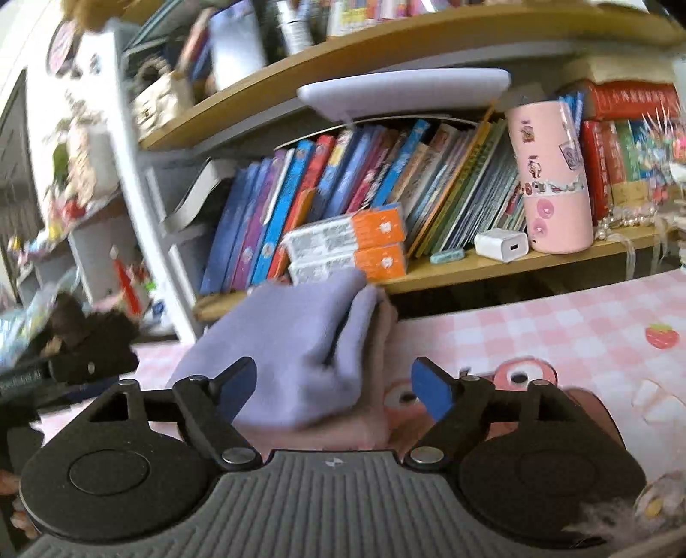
**Report the depth value at point (553, 379).**
7.3 in

**need distance point (196, 414) to point (67, 191)**
31.9 in

**What's the depth to point (562, 116)?**
9.1 in

**Who's farther from the camera here, point (67, 191) or point (156, 87)?**
point (67, 191)

